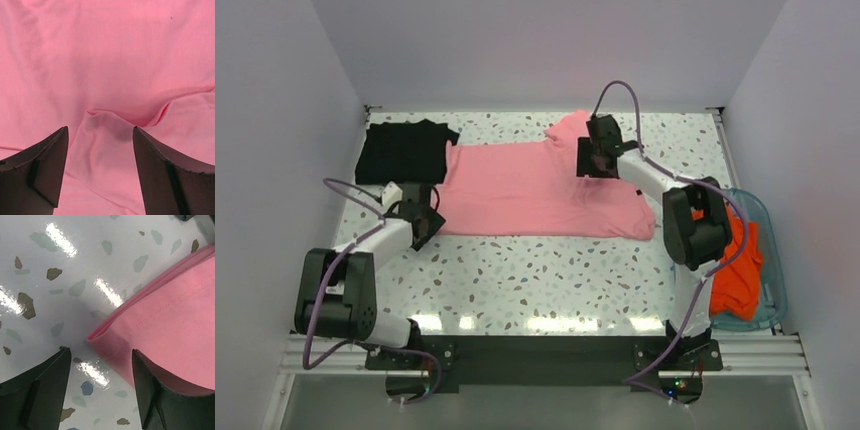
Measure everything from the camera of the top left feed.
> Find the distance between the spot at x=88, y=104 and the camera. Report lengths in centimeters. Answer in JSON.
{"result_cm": 19.5}
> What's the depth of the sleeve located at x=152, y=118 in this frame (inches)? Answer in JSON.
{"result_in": 7.7}
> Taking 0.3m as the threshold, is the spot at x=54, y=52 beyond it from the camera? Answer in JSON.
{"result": false}
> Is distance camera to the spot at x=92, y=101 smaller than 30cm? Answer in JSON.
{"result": true}
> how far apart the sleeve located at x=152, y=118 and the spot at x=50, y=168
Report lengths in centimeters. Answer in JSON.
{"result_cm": 13.0}
